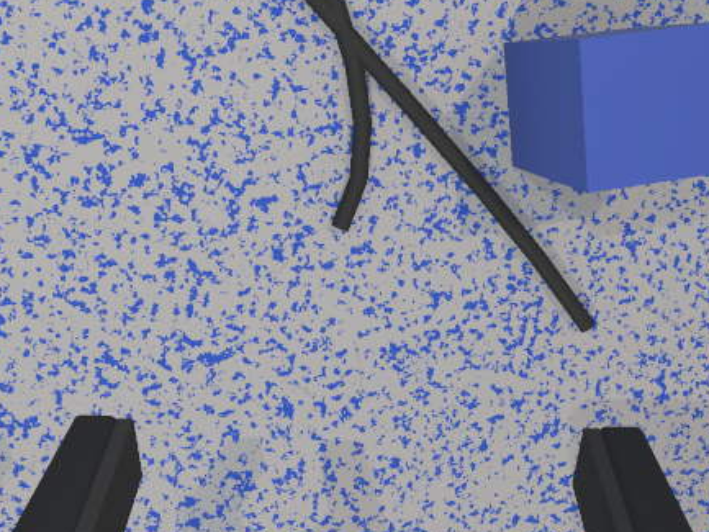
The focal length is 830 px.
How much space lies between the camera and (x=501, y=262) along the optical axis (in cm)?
27.6

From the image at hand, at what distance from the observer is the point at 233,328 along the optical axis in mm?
265

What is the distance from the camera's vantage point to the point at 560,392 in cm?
29.2

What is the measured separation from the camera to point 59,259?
0.820 ft

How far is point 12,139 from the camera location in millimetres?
239

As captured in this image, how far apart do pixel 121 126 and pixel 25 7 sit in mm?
42

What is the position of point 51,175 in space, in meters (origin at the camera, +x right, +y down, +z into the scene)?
(-0.090, -0.027, 0.244)

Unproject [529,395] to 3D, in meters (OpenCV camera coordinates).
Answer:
(0.061, 0.045, 0.290)

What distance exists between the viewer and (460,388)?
28.4 cm

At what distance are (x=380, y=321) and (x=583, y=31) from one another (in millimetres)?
115

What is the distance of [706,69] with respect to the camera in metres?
0.21

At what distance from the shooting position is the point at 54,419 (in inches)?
10.31
